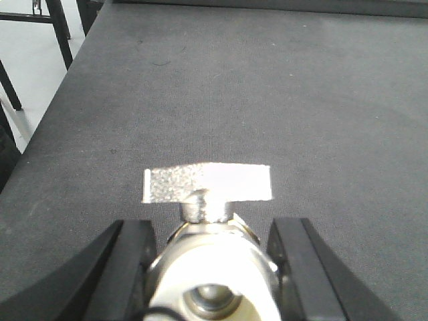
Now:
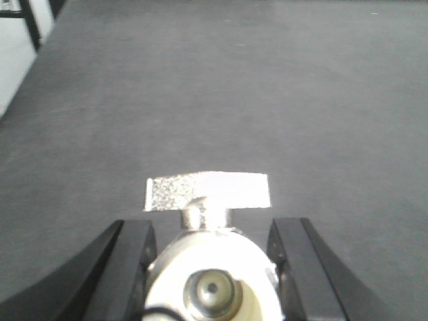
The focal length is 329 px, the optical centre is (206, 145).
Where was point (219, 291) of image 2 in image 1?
moved
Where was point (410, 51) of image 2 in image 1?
out of view
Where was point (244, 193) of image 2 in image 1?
moved
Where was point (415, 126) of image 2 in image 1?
out of view
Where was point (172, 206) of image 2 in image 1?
moved
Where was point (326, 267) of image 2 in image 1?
on the gripper
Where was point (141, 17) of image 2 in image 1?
[179, 37]
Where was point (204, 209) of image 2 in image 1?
moved
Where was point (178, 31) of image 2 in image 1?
[218, 55]
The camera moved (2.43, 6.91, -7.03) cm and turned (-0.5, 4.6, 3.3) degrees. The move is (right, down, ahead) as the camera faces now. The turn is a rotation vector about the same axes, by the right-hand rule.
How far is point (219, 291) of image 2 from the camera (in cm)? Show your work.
Same point in image 1: it moved, so can't triangulate
Depth ≈ 10.4 cm
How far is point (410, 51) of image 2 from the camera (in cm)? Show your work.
Same point in image 1: out of view, so can't triangulate
Depth ≈ 73.5 cm
